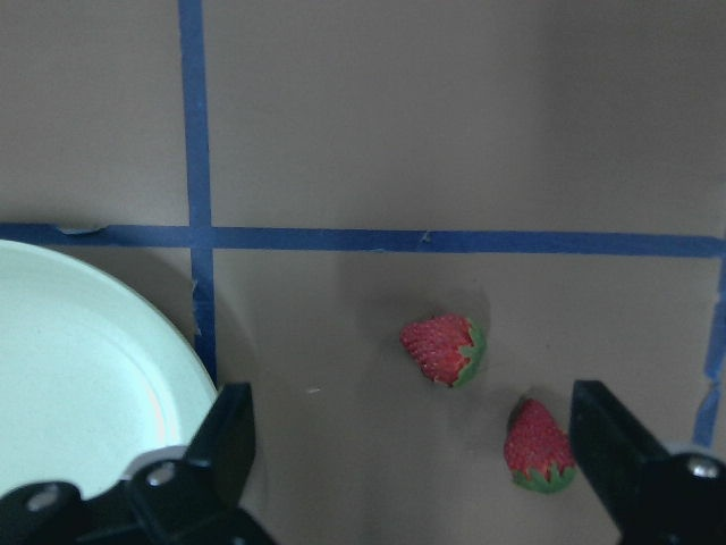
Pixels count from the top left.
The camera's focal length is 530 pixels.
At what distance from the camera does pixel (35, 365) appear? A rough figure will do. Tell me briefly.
Around 242 mm.
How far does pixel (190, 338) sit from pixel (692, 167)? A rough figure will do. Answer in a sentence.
The distance is about 235 mm.
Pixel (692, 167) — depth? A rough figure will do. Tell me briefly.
227 mm, roughly.
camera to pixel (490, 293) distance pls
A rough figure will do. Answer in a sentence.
The camera is 240 mm from pixel (490, 293).
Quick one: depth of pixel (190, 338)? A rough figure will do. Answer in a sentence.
The camera is 244 mm from pixel (190, 338).
